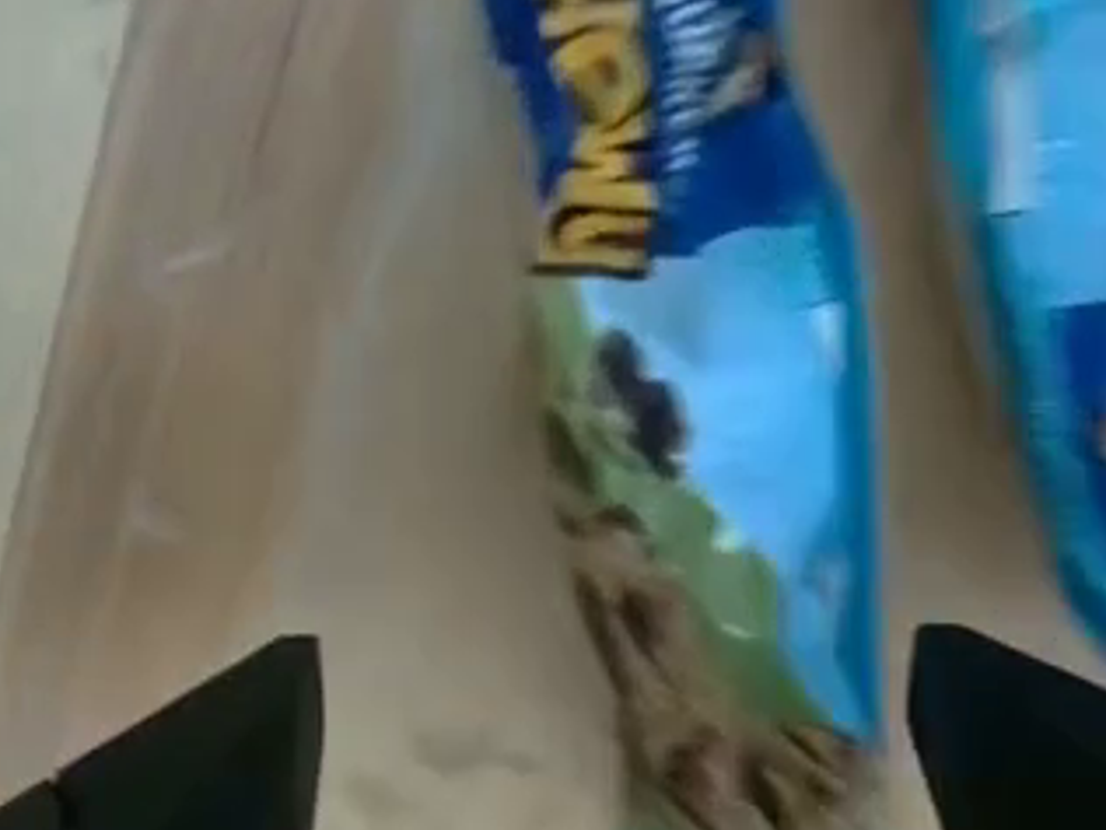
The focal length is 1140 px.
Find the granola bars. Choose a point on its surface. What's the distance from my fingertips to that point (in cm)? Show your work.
Where the fingertips would meet: pixel (611, 665), depth ~ 11.0 cm
Granola bars: pixel (726, 492), depth ~ 10.1 cm
Ahead = object depth - fingertip depth = 10.1 - 11.0 = -0.9 cm
Right of the fingertips ~ 0.9 cm
Down from the fingertips ~ -1.7 cm
Straight-line distance = sqrt(ahead**2 + right**2 + down**2) = sqrt((-0.9)**2 + 0.9**2 + (-1.7)**2) = 2.1 cm
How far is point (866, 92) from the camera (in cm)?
12.1
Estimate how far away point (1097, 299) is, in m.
0.099
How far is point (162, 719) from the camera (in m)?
0.084
